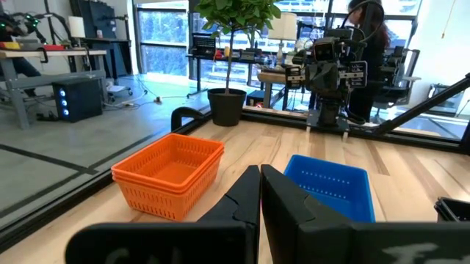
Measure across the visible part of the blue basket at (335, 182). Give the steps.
Actual span: about 13.1 cm
Edges: (292, 158), (371, 202)
Span in pixels = sqrt((371 - 292)^2 + (202 - 158)^2) = 90 px
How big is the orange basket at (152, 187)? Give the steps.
Actual span: about 14.1 cm
Edges: (120, 162), (210, 184)
Span in pixels = sqrt((210 - 120)^2 + (184 - 162)^2) = 93 px
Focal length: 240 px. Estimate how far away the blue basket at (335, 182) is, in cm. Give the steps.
Depth = focal length * actual span / span in pixels = 240 * 13.1 / 90 = 34.9 cm
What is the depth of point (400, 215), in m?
0.38
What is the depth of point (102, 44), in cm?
383.5
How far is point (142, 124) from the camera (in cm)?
321.4
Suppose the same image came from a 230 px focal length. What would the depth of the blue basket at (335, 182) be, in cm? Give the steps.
Depth = focal length * actual span / span in pixels = 230 * 13.1 / 90 = 33.5 cm
